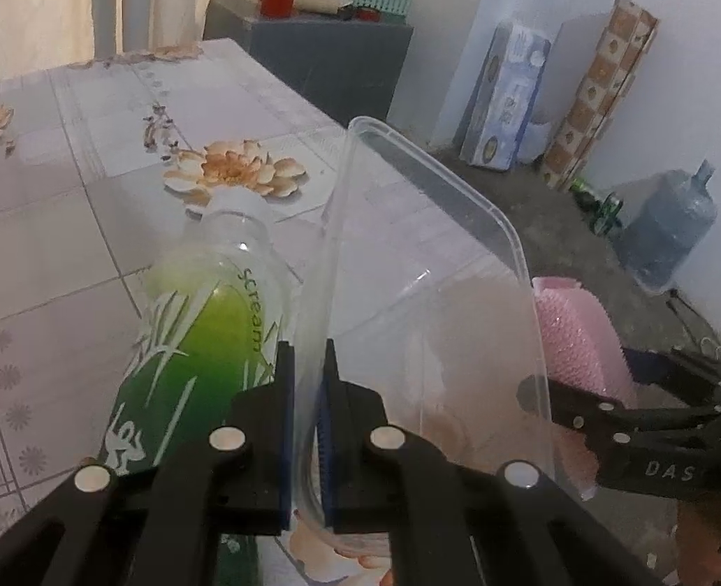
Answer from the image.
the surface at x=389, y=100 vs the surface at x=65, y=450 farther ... The surface at x=389, y=100.
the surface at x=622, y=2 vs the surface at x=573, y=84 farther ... The surface at x=573, y=84.
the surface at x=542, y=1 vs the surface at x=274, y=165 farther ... The surface at x=542, y=1.
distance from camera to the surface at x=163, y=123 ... 13.3 in.
